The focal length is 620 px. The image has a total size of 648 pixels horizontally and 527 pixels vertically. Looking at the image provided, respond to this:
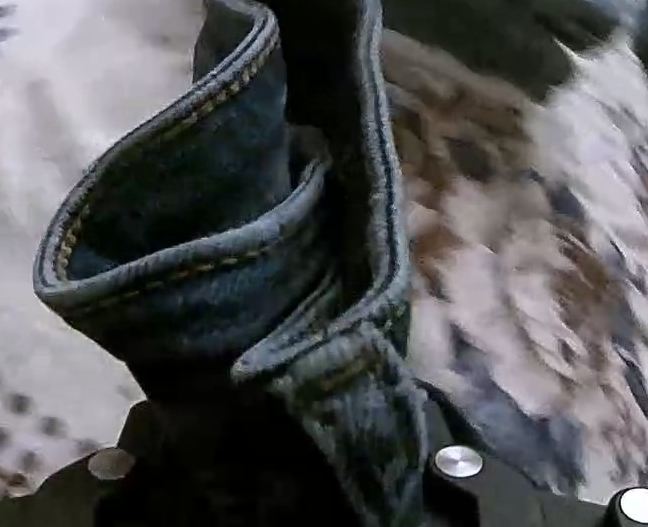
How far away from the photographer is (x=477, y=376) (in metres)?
0.391

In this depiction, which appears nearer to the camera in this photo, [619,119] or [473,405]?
[473,405]

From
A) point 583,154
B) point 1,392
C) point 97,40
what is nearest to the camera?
point 1,392

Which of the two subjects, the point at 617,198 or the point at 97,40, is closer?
the point at 97,40

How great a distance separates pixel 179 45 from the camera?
1.233ft

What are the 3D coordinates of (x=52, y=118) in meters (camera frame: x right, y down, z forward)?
(-0.151, -0.078, 0.311)

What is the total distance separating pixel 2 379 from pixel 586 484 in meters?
0.385

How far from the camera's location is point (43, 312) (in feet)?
0.885

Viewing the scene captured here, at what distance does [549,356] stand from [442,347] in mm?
105

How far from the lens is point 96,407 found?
266 mm

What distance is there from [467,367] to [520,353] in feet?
0.183

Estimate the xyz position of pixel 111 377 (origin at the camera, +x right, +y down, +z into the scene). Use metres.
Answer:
(-0.099, 0.056, 0.275)

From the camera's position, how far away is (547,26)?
43.5 cm

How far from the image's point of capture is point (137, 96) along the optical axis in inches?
13.57

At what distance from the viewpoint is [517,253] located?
0.462 m

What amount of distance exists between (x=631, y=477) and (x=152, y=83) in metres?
0.460

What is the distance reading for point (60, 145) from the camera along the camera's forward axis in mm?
307
